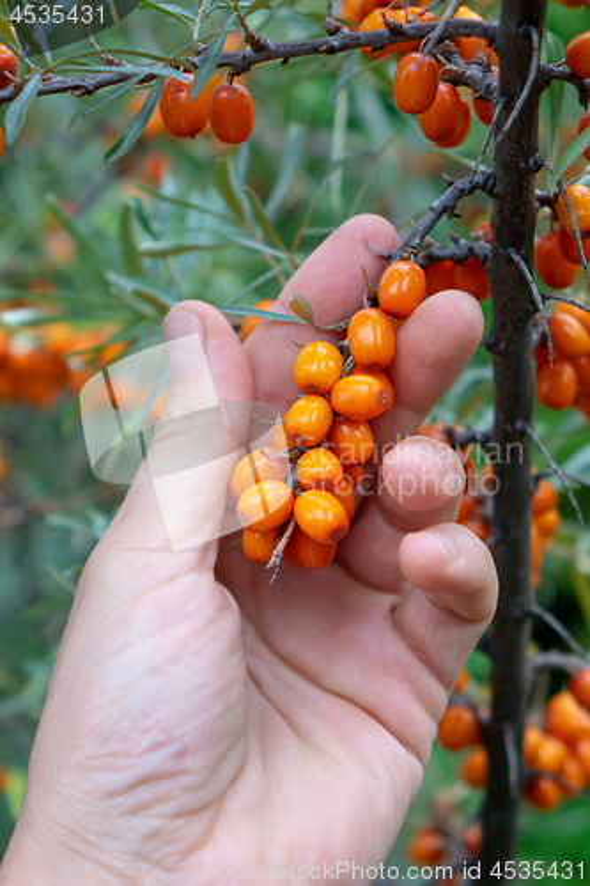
Question: Not the length, the width: how wide is the sea buckthorn berry @ column 183, row 108? Report lengths in mm. No need to be exact.
Answer: 9 mm.

Question: To grasp the ripe orange fruit @ column 415, row 84, what opening width is needed? Report lengths in mm. No need to be exact.
Answer: 8 mm.

Question: Find the depth of the ripe orange fruit @ column 415, row 84.
[A] 86 mm [B] 176 mm
Answer: B

Question: Is it the green leaf @ column 211, row 59 or the cluster of berries @ column 323, row 431 that's farther from the camera?
[A] the cluster of berries [B] the green leaf
Answer: A

Question: what depth is the sea buckthorn berry @ column 183, row 108 at
[A] 108 mm [B] 182 mm [C] 514 mm [D] 306 mm
Answer: B

